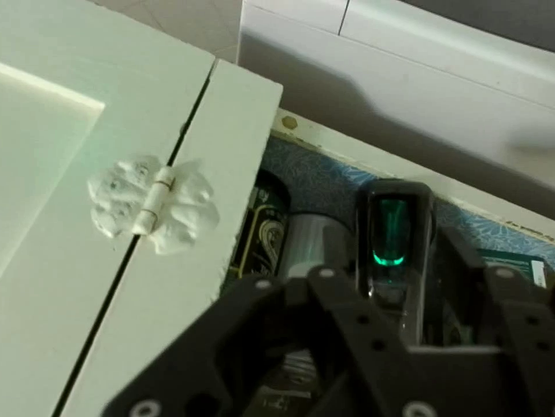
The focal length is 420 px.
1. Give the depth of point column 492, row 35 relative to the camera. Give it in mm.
328 mm.
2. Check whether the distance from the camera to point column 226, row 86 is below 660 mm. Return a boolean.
True
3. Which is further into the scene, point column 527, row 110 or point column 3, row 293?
Point column 527, row 110.
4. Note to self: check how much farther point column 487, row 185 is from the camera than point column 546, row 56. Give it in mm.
109 mm.
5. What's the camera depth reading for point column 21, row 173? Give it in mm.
219 mm.
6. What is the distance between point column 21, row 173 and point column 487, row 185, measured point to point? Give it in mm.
412 mm.
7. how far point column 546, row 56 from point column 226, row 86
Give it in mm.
260 mm.
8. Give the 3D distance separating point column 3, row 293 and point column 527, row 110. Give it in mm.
387 mm.
